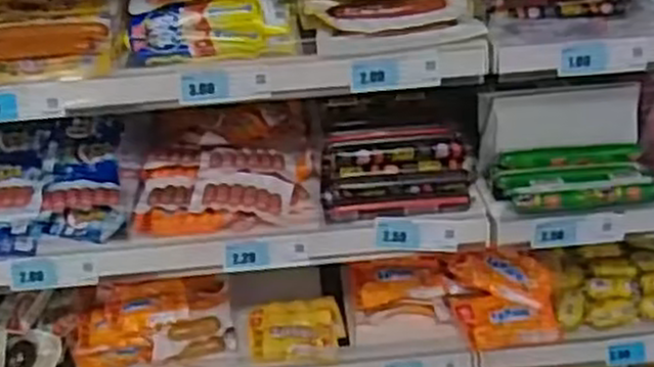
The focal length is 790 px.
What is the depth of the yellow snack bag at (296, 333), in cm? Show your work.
Edges: (246, 336), (345, 326)
Physical size ~ 13.8 cm
Size in pixels = sqrt((345 - 246)**2 + (336 - 326)**2) = 100 px
Distance from the camera = focal length * physical size / size in pixels = 790 * 13.8 / 100 = 109.0 cm
